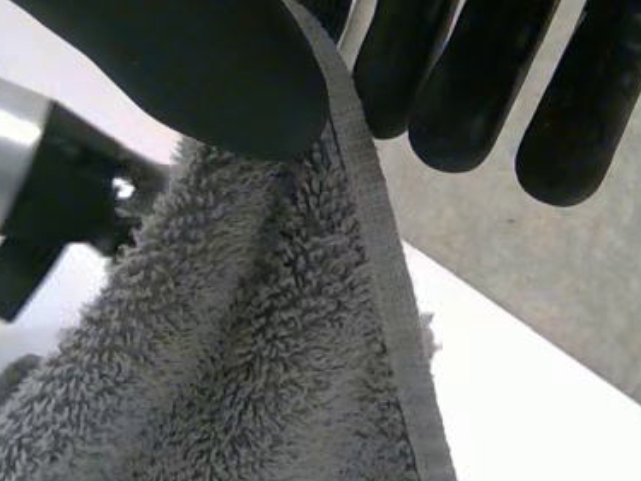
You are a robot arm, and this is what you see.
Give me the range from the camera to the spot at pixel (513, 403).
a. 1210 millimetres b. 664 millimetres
b
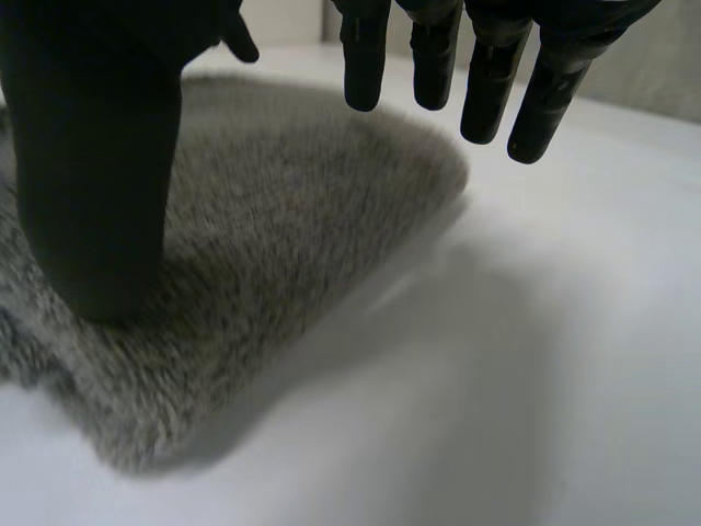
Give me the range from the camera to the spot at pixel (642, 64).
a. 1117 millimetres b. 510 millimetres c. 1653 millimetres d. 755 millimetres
b
